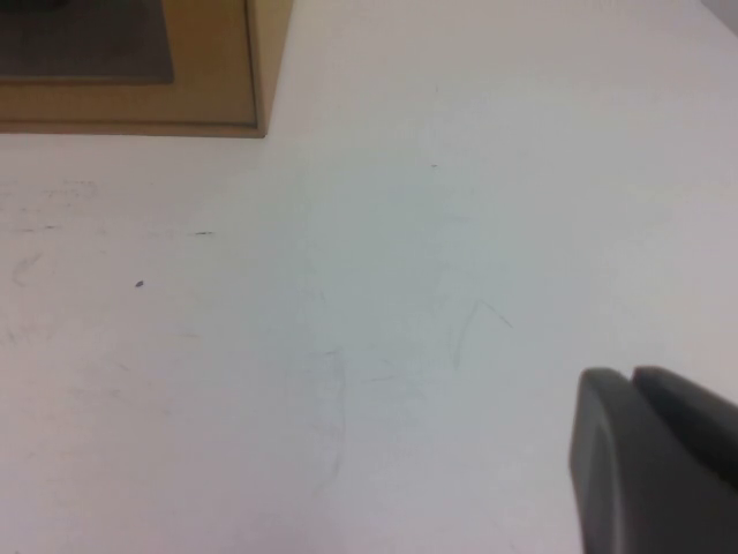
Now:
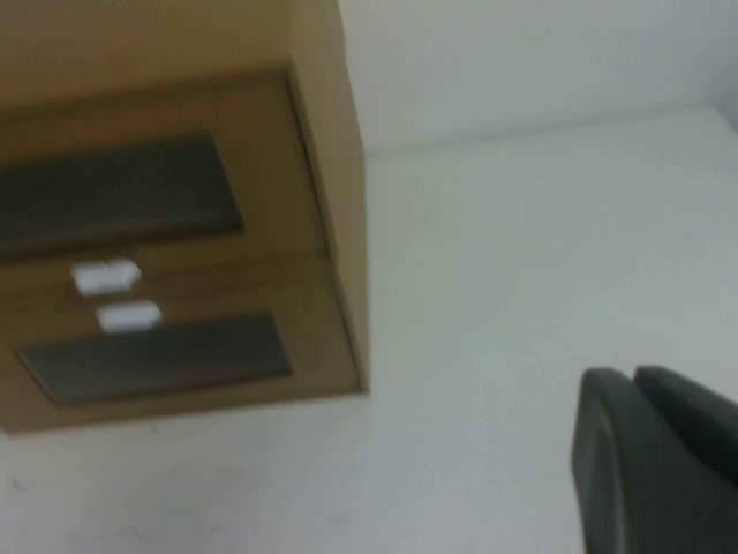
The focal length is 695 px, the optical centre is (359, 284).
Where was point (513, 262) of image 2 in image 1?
[425, 31]
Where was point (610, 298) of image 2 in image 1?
[524, 65]
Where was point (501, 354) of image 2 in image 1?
[392, 91]
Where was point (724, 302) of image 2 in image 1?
[644, 80]
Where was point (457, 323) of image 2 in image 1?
[349, 65]
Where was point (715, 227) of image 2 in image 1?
[644, 32]
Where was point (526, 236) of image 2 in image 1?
[443, 15]
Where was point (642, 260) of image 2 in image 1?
[564, 44]
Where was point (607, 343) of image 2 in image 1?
[512, 94]
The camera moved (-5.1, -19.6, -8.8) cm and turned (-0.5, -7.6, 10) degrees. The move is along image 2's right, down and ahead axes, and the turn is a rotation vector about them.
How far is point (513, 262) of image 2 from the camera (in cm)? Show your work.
In image 1: (425, 31)
Lens distortion: small
Corrected for the turn = (425, 31) rotated by (0.5, 7.6, -10) degrees = (473, 4)
Shift in y = 4 - 262 = -258 px
Pixels from centre = 4 - 284 = -280 px
Depth = (focal length · move down - pixels from centre · move ahead) / shift = (695 · (-19.6) - (-280) · (-8.8)) / (-258) = (-13622 - 2464) / (-258) = -16086 / (-258) = 62.3 cm
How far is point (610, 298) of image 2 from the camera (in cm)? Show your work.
In image 1: (524, 65)
Lens distortion: small
Corrected for the turn = (524, 65) rotated by (0.5, 7.6, -10) degrees = (582, 15)
Shift in y = 15 - 298 = -283 px
Pixels from centre = 15 - 284 = -269 px
Depth = (focal length · move down - pixels from centre · move ahead) / shift = (695 · (-19.6) - (-269) · (-8.8)) / (-283) = (-13622 - 2367.2) / (-283) = -15989.2 / (-283) = 56.5 cm
